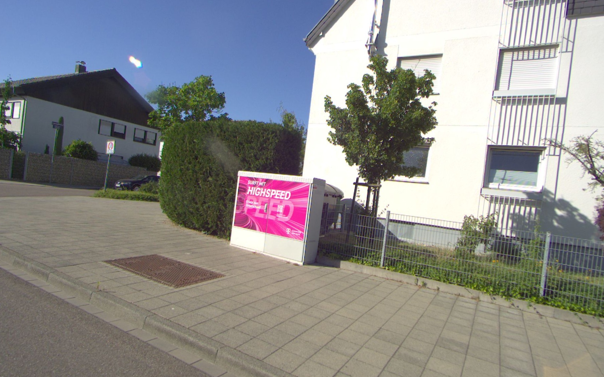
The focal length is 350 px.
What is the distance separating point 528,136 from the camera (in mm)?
9958

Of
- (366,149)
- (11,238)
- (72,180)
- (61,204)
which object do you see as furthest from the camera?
(72,180)

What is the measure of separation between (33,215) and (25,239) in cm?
374

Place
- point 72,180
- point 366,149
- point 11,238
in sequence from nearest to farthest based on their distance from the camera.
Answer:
point 11,238
point 366,149
point 72,180

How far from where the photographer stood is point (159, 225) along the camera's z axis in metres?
9.40

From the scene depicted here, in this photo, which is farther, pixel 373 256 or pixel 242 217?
pixel 242 217

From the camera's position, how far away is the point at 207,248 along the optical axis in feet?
23.8

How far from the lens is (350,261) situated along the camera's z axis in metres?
6.84

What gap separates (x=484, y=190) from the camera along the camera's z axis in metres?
10.2

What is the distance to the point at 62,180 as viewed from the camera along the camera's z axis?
23.6 m

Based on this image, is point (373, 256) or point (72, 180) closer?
point (373, 256)

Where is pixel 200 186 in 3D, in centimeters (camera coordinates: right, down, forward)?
(-251, -5, 863)

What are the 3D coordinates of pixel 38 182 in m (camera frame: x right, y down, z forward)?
(-17.13, -0.34, 22.63)

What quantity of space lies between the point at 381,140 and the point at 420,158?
6.17 meters

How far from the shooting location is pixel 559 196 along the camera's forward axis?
31.2 feet

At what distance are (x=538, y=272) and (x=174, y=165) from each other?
8236 mm

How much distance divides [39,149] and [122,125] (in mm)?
7121

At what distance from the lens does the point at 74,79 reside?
27.8 metres

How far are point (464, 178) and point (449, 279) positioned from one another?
5.57 m

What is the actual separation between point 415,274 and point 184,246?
15.1 ft

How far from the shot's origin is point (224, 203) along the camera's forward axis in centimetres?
812

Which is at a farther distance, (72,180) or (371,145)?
(72,180)

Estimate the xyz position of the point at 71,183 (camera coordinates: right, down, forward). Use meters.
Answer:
(-15.95, -0.29, 24.05)
